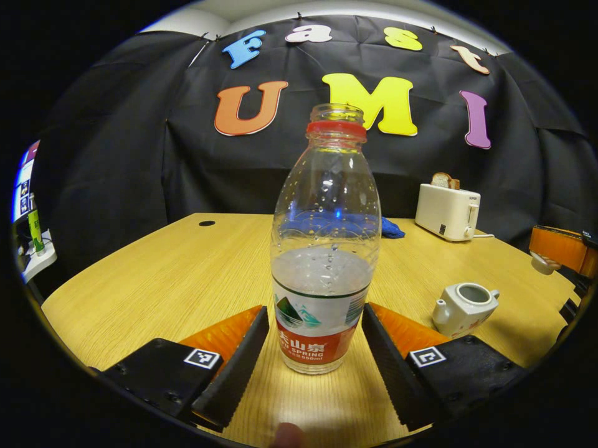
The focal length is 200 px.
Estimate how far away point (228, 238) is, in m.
0.43
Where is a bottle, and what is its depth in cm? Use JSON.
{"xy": [325, 249], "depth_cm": 9.1}
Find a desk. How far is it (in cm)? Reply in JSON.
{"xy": [157, 274], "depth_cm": 24.1}
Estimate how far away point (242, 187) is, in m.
0.63
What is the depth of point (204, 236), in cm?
43.1
